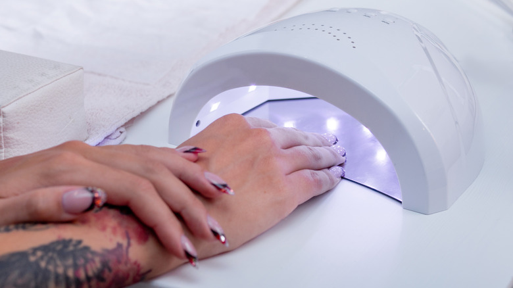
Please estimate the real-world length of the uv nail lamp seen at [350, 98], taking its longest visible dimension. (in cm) 20.0 centimeters.
